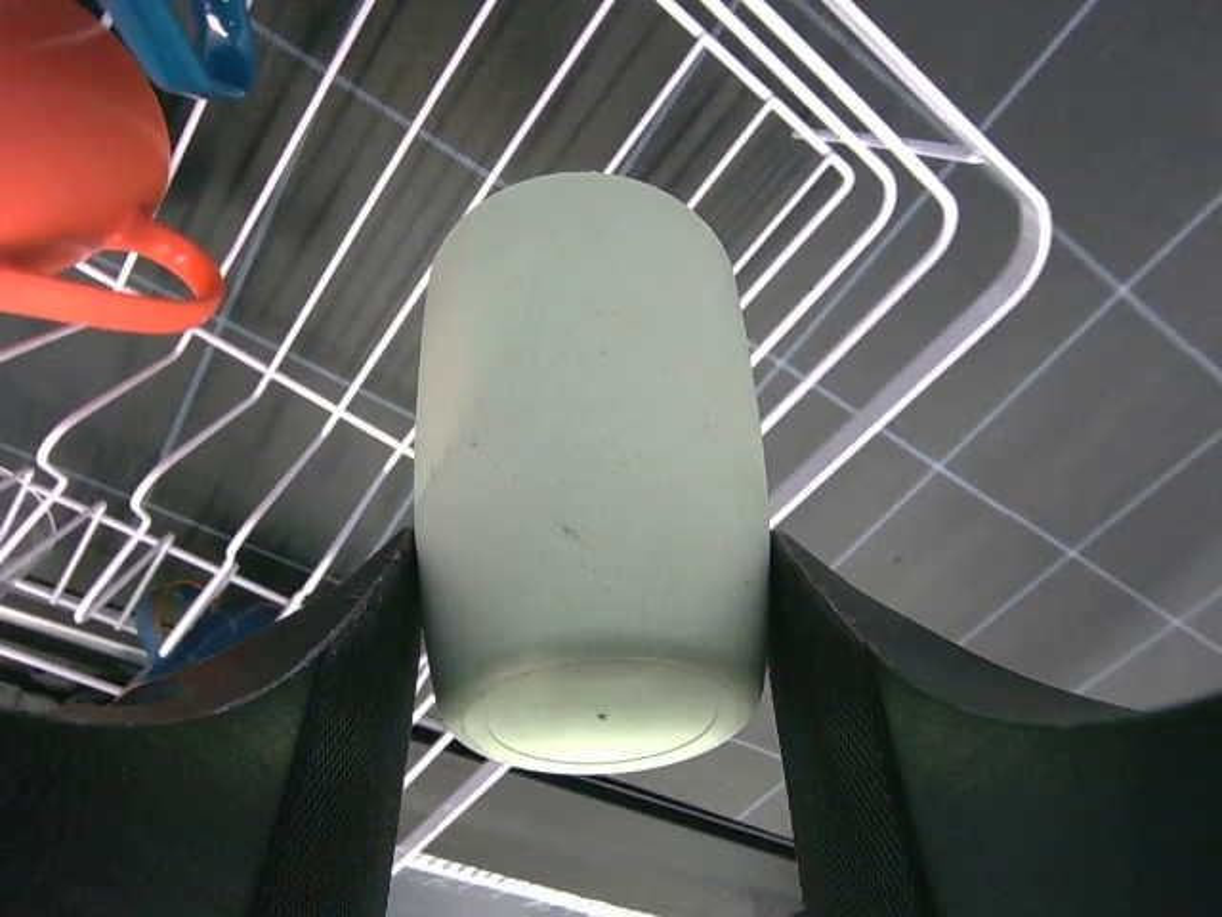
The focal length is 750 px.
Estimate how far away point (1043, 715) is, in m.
0.063
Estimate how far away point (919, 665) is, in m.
0.084
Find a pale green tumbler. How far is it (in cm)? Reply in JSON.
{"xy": [592, 488], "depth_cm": 11.2}
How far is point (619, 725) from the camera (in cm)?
12.3
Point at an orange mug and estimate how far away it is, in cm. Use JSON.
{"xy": [83, 125], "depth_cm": 20.2}
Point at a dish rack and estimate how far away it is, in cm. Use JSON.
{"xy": [770, 58], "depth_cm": 22.7}
